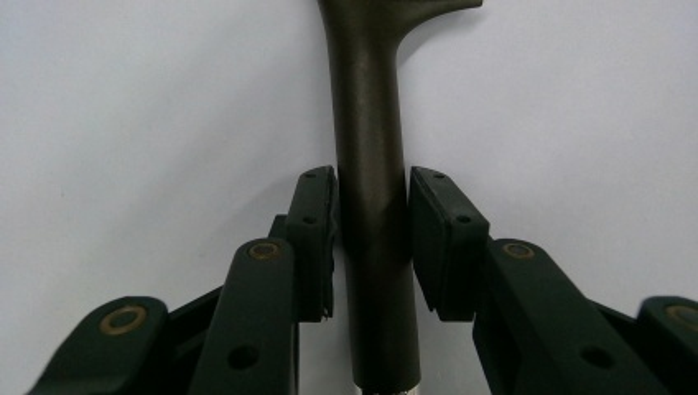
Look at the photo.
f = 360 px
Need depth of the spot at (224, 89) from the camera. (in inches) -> Somewhere near 4.5 in.
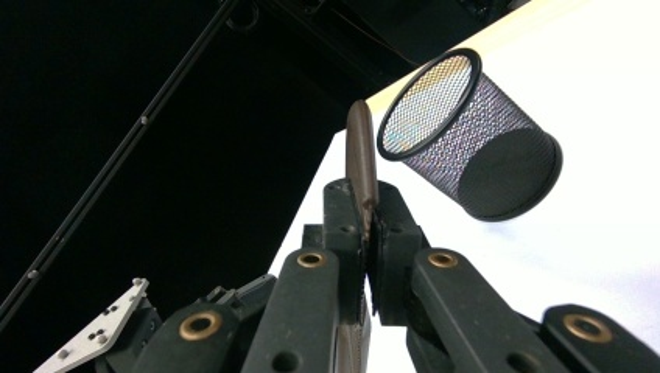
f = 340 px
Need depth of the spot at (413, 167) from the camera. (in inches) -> Somewhere near 9.1 in.
